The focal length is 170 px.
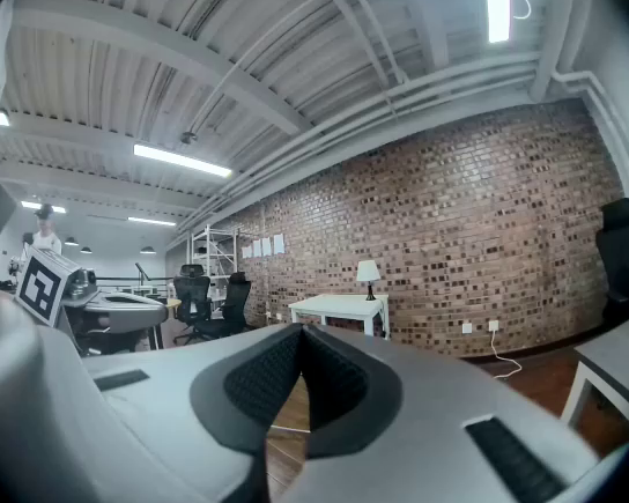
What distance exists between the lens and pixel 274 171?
235.4cm

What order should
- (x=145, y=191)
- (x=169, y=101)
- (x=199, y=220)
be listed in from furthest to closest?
(x=199, y=220)
(x=145, y=191)
(x=169, y=101)

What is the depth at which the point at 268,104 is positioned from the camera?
4.249ft

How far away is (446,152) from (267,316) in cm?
318.6

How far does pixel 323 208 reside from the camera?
214.8 cm

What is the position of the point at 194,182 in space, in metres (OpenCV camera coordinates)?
(-2.473, -1.397, 2.976)

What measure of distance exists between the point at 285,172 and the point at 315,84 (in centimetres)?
138.4

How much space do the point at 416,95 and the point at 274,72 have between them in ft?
4.43

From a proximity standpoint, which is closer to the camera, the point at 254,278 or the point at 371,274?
the point at 371,274

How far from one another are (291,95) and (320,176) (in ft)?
3.42

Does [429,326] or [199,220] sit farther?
[199,220]

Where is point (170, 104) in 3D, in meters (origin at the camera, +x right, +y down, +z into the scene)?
(-1.587, -1.592, 1.170)

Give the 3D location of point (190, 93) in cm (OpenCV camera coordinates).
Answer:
(-128.3, -162.0, 112.6)

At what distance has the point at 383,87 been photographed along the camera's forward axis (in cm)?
113.0

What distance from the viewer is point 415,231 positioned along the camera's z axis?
1.53 metres

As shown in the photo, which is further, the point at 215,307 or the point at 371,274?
the point at 215,307

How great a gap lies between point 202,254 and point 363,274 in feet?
9.46

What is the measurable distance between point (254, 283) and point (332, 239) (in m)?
1.67

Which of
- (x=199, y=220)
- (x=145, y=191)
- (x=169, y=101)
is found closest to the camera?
(x=169, y=101)

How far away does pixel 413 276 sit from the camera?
1.55m

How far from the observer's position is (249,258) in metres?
3.06

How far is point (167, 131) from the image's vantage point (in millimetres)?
1514

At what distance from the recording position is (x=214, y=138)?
190.4cm
